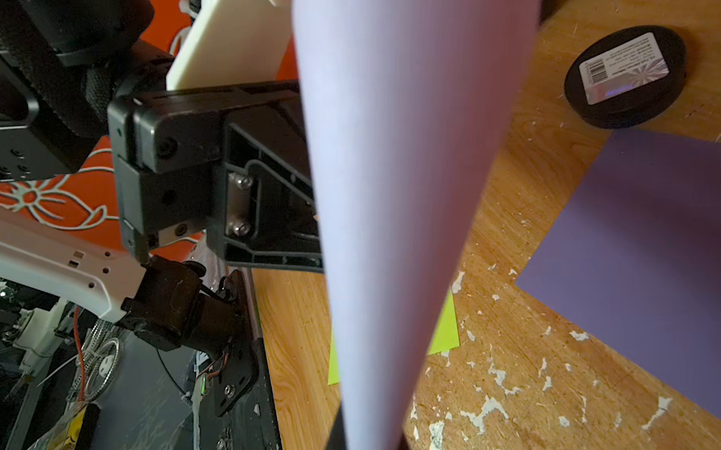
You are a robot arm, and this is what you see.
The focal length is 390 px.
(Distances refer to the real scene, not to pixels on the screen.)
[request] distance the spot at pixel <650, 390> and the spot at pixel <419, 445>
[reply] approximately 6.2 inches
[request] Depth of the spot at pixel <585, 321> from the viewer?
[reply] approximately 10.4 inches
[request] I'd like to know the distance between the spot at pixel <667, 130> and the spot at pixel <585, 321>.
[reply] approximately 5.7 inches
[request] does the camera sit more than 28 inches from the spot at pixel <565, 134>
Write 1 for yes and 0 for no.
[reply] 0
